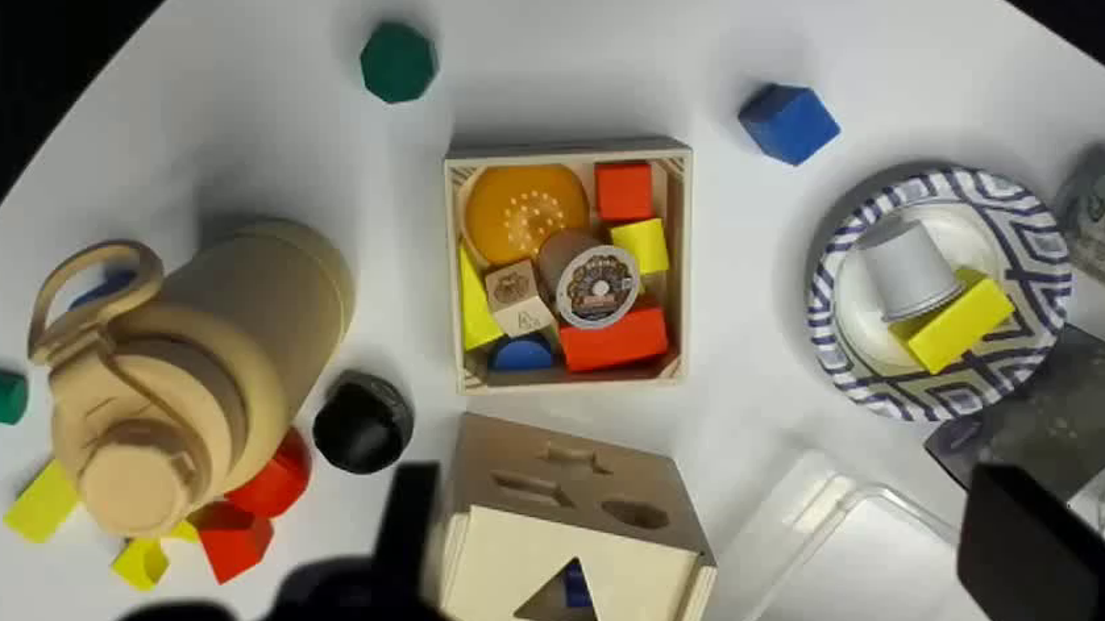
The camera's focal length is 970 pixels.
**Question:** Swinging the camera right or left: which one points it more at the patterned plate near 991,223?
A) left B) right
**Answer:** B) right

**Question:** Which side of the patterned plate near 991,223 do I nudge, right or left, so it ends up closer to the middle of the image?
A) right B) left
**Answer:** A) right

